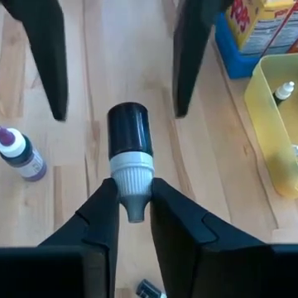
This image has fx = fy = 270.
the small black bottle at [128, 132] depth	4.3 inches
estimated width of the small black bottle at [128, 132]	0.7 inches
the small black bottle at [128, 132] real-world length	2.0 inches
